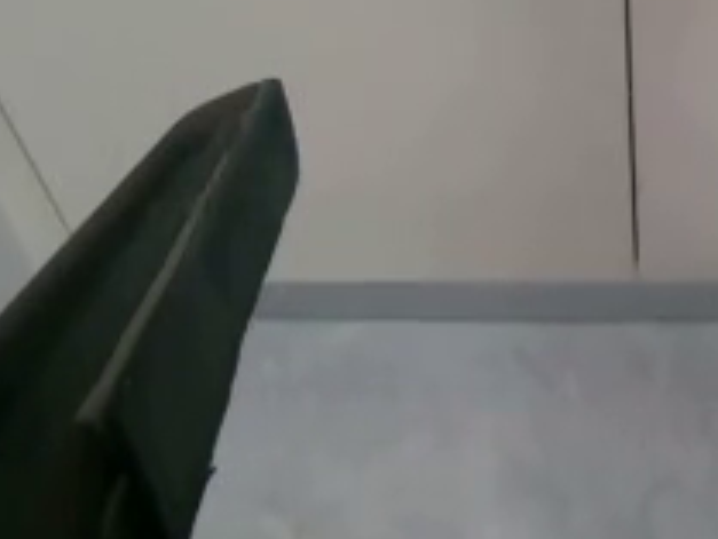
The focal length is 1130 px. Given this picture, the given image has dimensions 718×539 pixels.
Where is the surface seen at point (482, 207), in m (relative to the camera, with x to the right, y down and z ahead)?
(0.084, -0.041, 0.763)

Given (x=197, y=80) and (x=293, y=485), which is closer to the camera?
(x=197, y=80)

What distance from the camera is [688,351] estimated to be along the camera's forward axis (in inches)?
34.48

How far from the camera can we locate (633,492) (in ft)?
2.66

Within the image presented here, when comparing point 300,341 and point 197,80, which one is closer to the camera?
point 197,80

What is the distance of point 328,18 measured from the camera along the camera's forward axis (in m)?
0.66

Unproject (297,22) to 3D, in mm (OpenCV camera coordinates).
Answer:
(-34, -144, 672)

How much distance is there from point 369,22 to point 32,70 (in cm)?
21.9

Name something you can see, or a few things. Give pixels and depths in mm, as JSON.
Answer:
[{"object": "floor", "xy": [675, 496], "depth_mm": 802}]

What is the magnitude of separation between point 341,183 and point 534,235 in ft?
0.44

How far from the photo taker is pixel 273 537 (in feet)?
2.82

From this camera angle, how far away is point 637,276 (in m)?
0.79

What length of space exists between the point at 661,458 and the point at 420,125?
0.32 metres

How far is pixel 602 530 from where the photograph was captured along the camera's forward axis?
0.80 metres

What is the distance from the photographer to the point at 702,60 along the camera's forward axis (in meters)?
0.63

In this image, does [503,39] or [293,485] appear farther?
[293,485]

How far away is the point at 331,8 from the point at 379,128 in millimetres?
94

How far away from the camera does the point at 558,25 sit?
0.63m
